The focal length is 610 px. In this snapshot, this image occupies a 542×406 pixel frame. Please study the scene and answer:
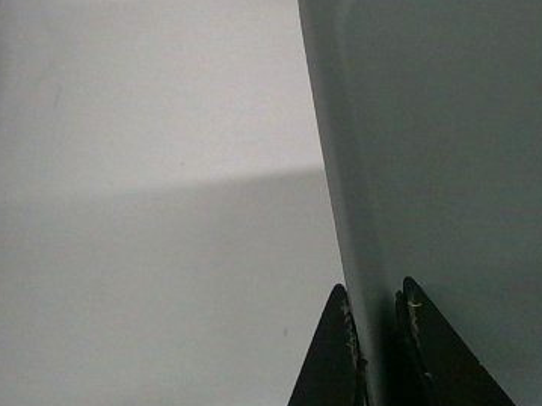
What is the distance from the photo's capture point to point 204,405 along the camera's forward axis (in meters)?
0.26

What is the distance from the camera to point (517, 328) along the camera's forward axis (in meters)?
0.10

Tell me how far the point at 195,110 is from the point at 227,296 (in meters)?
0.12

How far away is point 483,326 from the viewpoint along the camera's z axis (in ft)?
0.34

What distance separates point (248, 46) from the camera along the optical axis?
1.274ft

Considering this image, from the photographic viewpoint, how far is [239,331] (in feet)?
0.92

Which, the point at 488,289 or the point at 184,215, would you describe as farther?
the point at 184,215

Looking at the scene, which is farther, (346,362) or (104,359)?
(104,359)

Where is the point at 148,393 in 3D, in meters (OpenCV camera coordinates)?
(-0.052, 0.081, 0.268)

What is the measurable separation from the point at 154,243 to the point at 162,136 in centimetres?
7.1

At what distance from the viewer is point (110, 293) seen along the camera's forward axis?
0.971ft

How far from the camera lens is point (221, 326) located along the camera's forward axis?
282 millimetres

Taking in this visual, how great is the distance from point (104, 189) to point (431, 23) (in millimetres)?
233

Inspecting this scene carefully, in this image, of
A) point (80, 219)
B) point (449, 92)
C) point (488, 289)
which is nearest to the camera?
point (488, 289)

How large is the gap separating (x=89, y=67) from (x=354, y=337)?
0.34m

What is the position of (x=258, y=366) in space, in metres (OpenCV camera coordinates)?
(-0.005, 0.071, 0.270)

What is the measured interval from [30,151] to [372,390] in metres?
0.31

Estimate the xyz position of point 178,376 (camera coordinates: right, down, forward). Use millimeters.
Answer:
(-40, 75, 271)

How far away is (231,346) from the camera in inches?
10.87

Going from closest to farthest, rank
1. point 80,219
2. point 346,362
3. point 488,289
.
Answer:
point 346,362, point 488,289, point 80,219

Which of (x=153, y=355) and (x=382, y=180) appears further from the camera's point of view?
(x=153, y=355)

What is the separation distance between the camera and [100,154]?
0.34 meters
